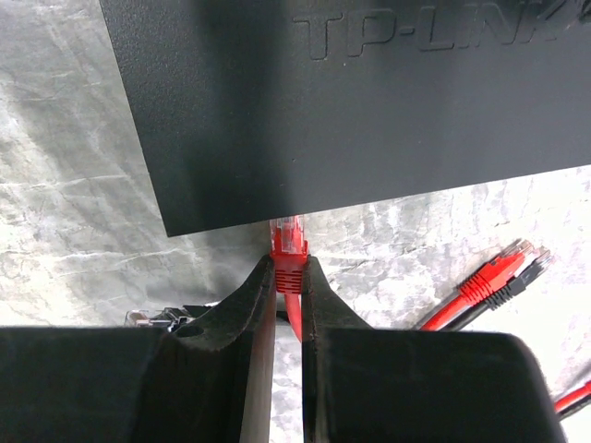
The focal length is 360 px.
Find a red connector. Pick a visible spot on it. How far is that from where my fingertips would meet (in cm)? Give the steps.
Where the fingertips would meet: pixel (289, 264), depth ≈ 14.9 cm
Red connector: pixel (493, 276), depth ≈ 18.1 cm
Forward = object depth - fingertip depth = 18.1 - 14.9 = 3.2 cm
Right of the fingertips ≈ 10.1 cm
Down from the fingertips ≈ 1.0 cm
Distance = sqrt(forward^2 + right^2 + down^2) = sqrt(3.2^2 + 10.1^2 + 1.0^2) = 10.6 cm
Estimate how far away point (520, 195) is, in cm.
16.9
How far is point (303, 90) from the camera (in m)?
0.093
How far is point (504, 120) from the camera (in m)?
0.114
